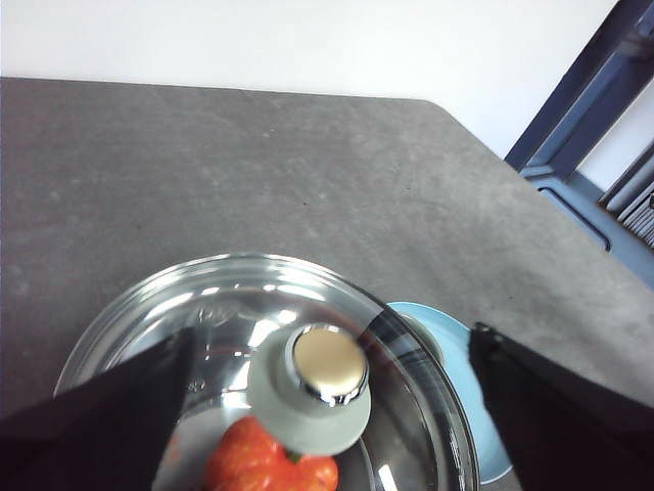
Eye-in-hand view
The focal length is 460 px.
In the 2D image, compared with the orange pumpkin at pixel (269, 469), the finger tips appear higher.
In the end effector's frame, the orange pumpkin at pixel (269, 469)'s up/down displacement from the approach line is 14.3 centimeters down.
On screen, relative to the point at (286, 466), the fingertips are higher.
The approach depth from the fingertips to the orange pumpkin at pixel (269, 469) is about 9.2 centimeters.
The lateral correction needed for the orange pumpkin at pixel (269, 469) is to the left.
